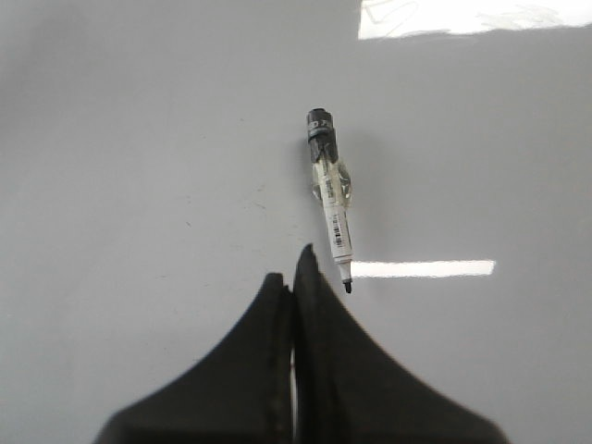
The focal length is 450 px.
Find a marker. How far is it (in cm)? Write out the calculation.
Position in the image: (331, 180)
Edge pixels: (323, 109), (343, 283)
Size in the image = sqrt((343 - 323)^2 + (283 - 109)^2) = 175 px
True size ≈ 12.8 cm
Distance from the camera = focal length * true size / size in the image = 450 * 12.8 / 175 = 32.9 cm
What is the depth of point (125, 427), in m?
0.054
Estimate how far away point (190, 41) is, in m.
0.386
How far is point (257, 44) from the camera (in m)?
0.383
